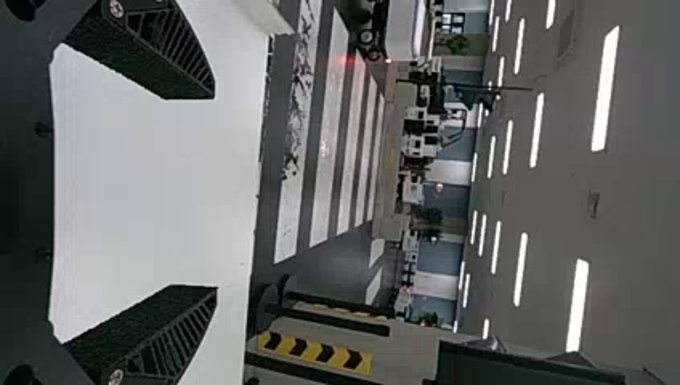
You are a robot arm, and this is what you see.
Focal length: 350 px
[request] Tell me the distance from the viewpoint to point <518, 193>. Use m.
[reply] Maybe 6.655 metres.
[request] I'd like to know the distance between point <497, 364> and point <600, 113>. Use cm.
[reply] ~328.5 centimetres
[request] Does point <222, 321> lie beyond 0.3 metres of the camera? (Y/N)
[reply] Y
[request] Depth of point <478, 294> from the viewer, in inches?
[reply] Roughly 360.3 inches from the viewpoint.
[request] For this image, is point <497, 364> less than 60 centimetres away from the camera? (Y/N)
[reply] N
